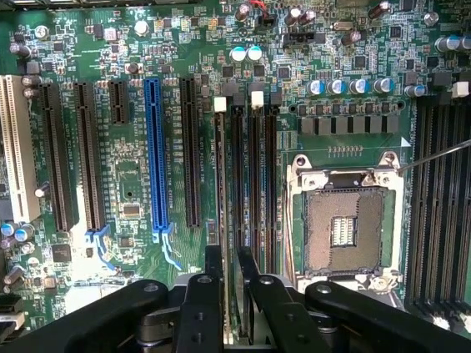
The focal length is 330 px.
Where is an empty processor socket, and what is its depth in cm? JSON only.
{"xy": [346, 223], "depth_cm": 21.0}
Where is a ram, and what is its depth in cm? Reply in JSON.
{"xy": [222, 204], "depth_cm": 20.6}
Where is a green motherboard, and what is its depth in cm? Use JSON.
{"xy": [130, 187], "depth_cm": 20.7}
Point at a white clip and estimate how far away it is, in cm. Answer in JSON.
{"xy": [220, 104], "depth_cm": 18.1}
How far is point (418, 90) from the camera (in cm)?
19.1
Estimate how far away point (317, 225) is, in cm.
20.9
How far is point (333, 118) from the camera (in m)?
0.197
